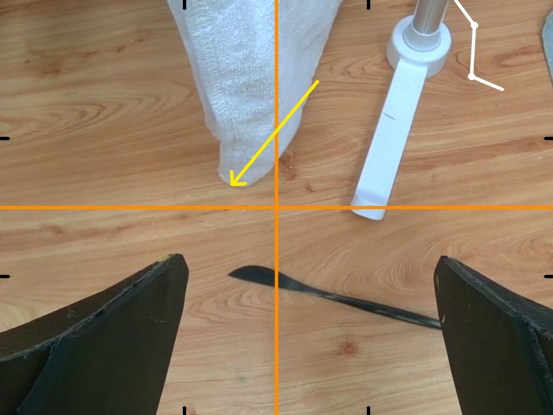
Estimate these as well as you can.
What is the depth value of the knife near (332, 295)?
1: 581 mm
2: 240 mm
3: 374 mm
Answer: 3
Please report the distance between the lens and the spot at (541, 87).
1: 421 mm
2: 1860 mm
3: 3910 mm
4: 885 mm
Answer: 1
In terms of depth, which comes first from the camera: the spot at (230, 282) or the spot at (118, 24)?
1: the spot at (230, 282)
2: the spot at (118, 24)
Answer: 1
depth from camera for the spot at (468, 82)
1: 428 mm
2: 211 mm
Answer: 1
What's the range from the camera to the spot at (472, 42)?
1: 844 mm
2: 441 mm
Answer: 2
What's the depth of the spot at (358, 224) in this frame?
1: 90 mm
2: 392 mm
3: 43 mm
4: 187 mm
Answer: 2
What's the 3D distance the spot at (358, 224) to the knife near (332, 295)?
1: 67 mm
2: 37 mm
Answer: 1
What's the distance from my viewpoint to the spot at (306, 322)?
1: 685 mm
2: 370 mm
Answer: 2
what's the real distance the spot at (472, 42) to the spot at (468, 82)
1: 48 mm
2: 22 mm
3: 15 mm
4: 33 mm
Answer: 1
